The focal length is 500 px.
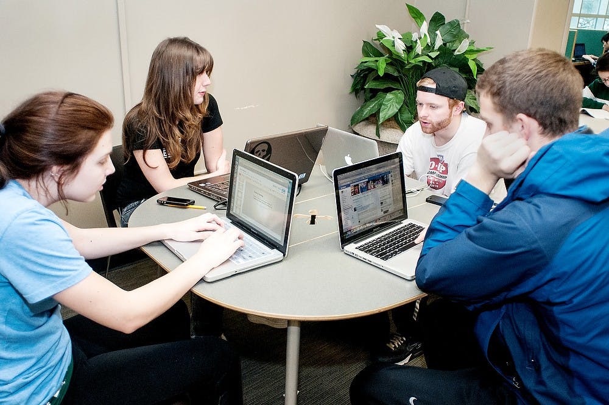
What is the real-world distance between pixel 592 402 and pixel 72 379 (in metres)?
1.23

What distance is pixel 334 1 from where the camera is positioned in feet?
13.1

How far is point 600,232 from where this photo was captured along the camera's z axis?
1042 mm

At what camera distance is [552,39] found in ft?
15.0

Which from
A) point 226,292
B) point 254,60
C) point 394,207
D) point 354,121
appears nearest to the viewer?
point 226,292

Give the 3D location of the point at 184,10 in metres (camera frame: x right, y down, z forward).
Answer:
(-0.77, -1.23, 3.17)

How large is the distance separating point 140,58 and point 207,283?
214 cm

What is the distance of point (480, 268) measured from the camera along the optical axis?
113 centimetres

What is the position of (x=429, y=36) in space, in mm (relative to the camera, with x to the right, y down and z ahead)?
(1046, -1382, 4141)

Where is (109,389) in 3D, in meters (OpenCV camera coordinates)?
(-0.49, 0.47, 1.25)

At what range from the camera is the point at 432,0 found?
15.3 feet

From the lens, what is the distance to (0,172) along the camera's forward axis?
1.08m

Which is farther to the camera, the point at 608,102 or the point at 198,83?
the point at 608,102

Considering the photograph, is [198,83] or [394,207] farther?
[198,83]

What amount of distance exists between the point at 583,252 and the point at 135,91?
277 centimetres

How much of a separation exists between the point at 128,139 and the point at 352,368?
1.45 meters

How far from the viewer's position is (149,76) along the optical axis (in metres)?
2.33

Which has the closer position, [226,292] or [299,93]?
[226,292]

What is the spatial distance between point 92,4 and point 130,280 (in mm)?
1589

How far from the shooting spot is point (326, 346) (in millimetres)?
2312

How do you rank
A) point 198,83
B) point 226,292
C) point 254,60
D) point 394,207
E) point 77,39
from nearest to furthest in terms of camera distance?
point 226,292, point 394,207, point 198,83, point 77,39, point 254,60

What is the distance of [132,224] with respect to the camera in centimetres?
184

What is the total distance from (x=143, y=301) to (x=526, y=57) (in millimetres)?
1154
